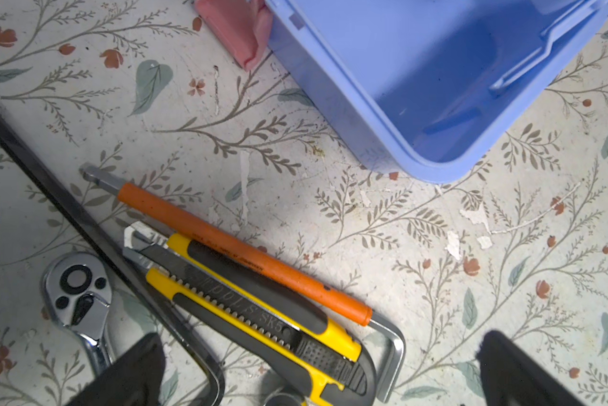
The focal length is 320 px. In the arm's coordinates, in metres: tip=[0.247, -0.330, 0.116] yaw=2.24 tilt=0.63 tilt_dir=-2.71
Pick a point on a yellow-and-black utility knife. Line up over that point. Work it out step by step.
Yellow-and-black utility knife: pixel (243, 304)
Spot straight below the gripper: (290, 286)
Gap right in the picture ≈ -0.027 m
Gap up in the picture ≈ -0.008 m
Picture right, in the arm's axes = (cos(yaw), sin(yaw)) = (cos(2.24), sin(2.24)) = (-0.620, 0.784)
Picture up, in the arm's axes = (-sin(yaw), cos(yaw)) = (-0.784, -0.620)
Move = gap right · picture right + gap up · picture up = -0.027 · (-0.620, 0.784) + (-0.008) · (-0.784, -0.620) = (0.023, -0.016) m
Goal = tip + move = (0.247, -0.330) + (0.023, -0.016) = (0.270, -0.346) m
Length of the move = √(0.023² + (-0.016)²) = 0.028 m
Lined up before moving (within 0.02 m)? 0.028 ≥ 0.02, so no
